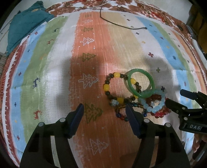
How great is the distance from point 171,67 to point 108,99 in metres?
0.24

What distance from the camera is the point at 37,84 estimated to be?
5.88 inches

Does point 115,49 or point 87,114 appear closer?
point 87,114

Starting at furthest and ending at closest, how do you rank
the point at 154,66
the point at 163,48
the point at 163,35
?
the point at 163,35 → the point at 163,48 → the point at 154,66

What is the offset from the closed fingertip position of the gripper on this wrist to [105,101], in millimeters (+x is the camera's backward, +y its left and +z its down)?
(-24, -2, -3)

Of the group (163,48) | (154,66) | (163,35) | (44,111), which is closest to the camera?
(44,111)

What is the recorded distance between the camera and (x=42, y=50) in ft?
0.61

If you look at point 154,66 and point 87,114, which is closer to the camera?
point 87,114

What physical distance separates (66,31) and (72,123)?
29.6 centimetres

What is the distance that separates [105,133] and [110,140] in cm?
1.8

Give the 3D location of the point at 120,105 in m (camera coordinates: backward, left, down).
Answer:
(-0.153, -0.031, 0.040)

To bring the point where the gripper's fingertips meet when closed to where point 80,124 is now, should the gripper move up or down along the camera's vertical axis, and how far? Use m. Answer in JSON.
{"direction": "down", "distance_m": 0.039}

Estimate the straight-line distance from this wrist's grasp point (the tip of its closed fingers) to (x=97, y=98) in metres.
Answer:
0.03

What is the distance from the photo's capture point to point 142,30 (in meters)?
0.25

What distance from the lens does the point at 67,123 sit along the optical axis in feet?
0.23

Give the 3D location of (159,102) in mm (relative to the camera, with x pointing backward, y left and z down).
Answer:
(-159, -133, 43)

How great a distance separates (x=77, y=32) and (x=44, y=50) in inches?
4.95

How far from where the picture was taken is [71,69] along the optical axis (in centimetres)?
16.8

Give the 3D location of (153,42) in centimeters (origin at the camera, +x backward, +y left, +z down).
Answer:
(-23.3, -19.1, -16.8)

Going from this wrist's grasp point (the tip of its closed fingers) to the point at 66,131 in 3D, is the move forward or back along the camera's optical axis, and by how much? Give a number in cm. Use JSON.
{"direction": "back", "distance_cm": 7.1}

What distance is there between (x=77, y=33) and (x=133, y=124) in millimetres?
287

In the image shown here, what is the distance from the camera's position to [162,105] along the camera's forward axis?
5.60 inches

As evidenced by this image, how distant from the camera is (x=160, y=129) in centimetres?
5.7

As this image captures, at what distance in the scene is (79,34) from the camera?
213 millimetres

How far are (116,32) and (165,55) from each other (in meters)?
0.20

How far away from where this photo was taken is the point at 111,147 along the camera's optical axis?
0.12 m
